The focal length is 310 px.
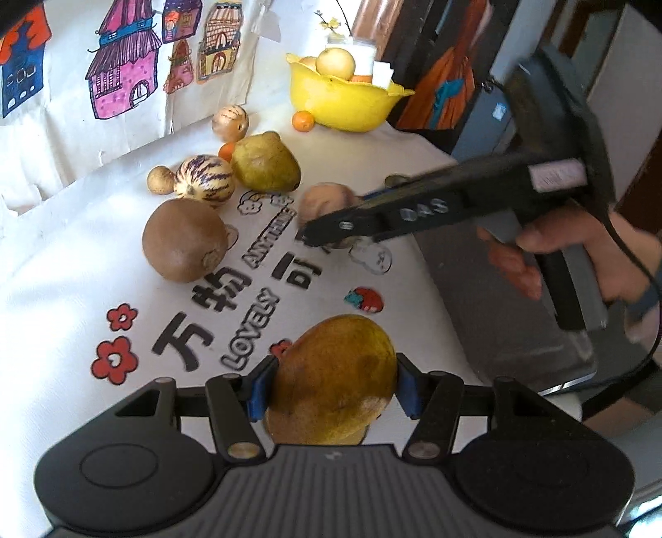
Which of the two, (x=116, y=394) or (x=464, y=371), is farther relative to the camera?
(x=464, y=371)

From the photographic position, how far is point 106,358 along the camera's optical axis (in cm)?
14.0

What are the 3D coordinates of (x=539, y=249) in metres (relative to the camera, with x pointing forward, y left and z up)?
(0.150, -0.121, 0.022)

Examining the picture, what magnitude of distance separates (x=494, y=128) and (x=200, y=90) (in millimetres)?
1905

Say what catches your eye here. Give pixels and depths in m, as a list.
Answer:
- striped melon (204,180): 0.212 m
- brown nut-like ball (160,179): 0.231 m
- large yellow-brown mango (331,373): 0.114 m
- brown kiwi (184,240): 0.165 m
- small striped fruit (231,123): 0.314 m
- yellow bowl (344,104): 0.396 m

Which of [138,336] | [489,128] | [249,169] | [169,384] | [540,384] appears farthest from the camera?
[489,128]

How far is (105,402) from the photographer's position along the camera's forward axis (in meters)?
0.124

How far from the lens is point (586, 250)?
14.6cm

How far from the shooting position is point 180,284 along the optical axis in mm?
192

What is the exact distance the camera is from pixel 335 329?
12.6cm

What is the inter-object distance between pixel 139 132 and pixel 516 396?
0.328m

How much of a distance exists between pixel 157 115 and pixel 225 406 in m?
0.286

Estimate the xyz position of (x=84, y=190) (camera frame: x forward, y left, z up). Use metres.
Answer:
(0.192, 0.217, 0.084)

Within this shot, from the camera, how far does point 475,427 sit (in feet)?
0.588

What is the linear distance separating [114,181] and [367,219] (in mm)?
245

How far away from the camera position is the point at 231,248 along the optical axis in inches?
8.98

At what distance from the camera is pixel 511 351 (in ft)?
0.772
